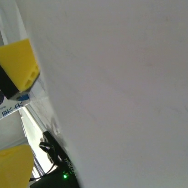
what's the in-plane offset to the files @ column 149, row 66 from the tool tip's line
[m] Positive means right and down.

0.019, -0.040

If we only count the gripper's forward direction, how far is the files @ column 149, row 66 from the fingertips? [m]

0.025

